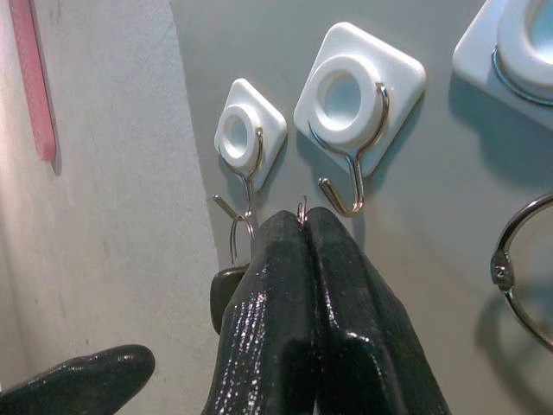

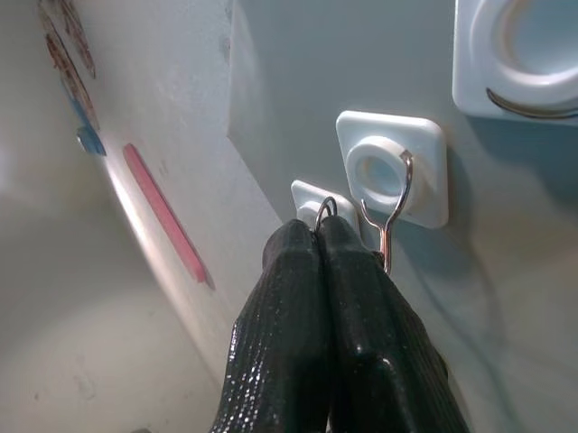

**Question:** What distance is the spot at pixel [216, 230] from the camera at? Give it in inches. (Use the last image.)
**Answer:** It's 15.4 in away.

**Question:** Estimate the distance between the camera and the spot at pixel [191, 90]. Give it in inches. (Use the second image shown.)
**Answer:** Looks like 10.7 in.

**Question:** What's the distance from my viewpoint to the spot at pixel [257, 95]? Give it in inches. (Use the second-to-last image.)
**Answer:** 6.1 in, roughly.

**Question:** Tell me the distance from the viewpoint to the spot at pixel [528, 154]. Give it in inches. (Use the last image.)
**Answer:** Looks like 3.3 in.

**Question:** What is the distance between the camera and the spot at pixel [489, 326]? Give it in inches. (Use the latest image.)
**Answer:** 4.7 in, roughly.

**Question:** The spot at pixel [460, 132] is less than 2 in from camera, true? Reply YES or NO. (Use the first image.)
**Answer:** NO.

